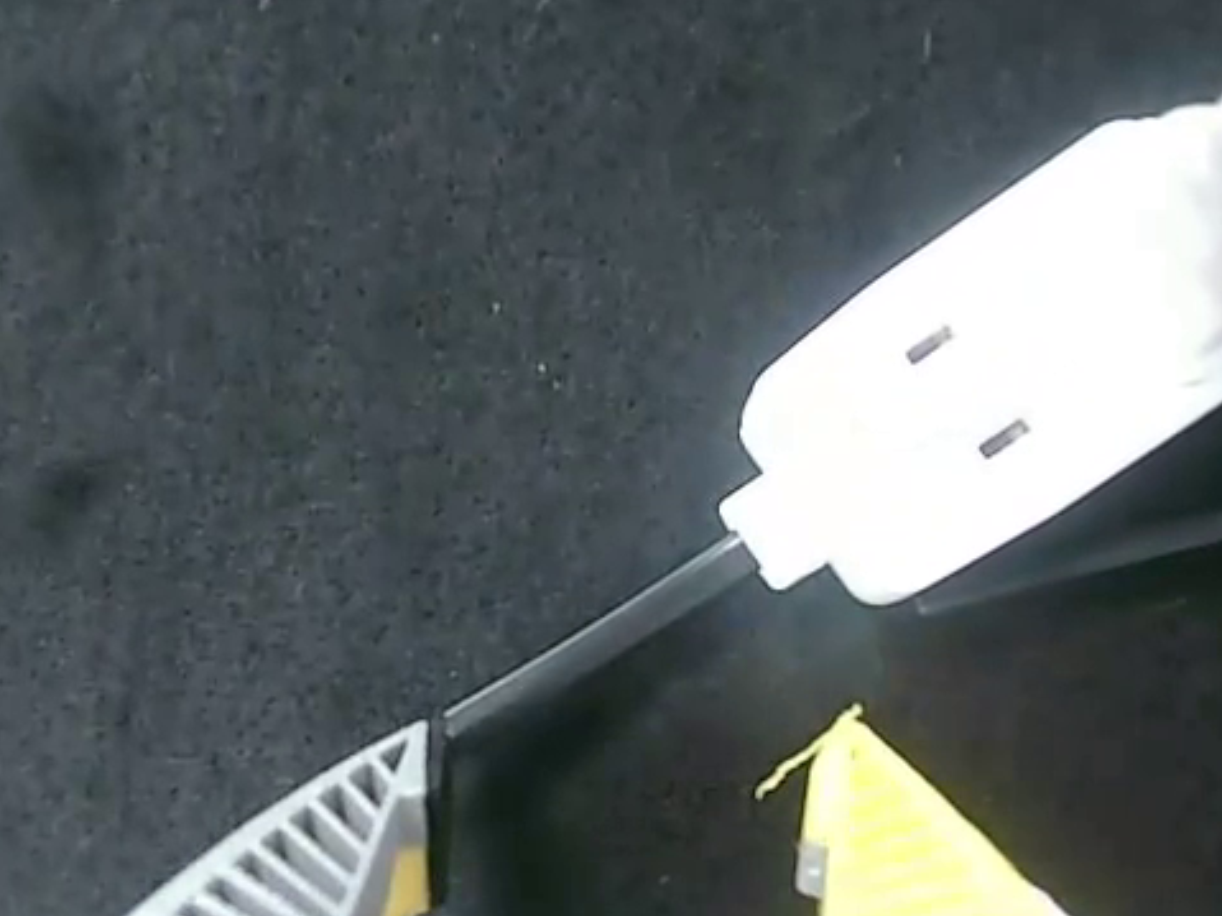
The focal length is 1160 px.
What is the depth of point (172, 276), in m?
0.149
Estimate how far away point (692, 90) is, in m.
0.143
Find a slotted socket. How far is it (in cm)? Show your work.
Location: (983, 389)
Edges: (977, 207), (1144, 455)
Apparent size = sqrt((1144 - 977)**2 + (455 - 207)**2) = 299 px
Real size ~ 3.0 cm
Distance = focal length * real size / apparent size = 1160 * 3.0 / 299 = 11.6 cm
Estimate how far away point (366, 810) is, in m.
0.109
